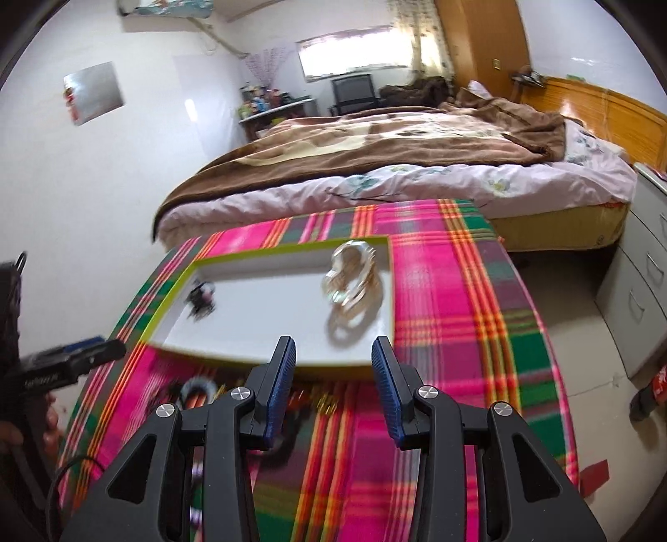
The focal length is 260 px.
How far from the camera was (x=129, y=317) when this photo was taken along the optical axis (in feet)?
1.094

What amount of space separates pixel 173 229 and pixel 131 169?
0.899m

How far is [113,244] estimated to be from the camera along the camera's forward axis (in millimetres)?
1048

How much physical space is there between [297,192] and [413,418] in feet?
2.211

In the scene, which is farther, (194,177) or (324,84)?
(324,84)

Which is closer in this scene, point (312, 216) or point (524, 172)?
point (312, 216)

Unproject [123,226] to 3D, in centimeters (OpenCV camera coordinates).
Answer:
(-121.9, -31.1, 110.9)

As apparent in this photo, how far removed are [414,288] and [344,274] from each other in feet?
0.238

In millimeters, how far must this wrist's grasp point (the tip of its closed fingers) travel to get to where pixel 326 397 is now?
79

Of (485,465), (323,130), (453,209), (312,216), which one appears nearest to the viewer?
(485,465)

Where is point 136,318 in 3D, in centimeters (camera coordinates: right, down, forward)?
(-31.6, 6.3, 32.6)

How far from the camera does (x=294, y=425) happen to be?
0.569 ft

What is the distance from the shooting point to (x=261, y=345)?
9.36 inches

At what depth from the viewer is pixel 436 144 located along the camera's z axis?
781 mm

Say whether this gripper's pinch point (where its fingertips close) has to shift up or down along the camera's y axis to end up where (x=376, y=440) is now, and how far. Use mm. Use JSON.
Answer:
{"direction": "down", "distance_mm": 76}

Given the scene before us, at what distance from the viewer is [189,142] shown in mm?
1576

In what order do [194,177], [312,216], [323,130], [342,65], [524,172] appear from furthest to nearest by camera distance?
[342,65] → [323,130] → [194,177] → [524,172] → [312,216]

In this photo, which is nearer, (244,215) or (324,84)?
(244,215)

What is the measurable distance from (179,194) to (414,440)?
99.1 cm

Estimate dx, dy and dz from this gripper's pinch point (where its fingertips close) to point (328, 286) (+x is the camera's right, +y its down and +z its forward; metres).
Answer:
(-0.004, -0.031, 0.093)

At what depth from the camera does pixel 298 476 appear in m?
0.141

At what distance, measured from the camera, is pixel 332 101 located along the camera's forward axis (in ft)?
7.448

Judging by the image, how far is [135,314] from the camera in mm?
336

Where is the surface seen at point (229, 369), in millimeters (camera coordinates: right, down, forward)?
(-95, 83, 215)

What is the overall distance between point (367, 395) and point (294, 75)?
304.6cm

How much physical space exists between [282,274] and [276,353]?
0.711 feet

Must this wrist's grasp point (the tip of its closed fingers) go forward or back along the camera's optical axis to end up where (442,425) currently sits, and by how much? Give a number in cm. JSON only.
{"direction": "back", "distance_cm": 7.0}
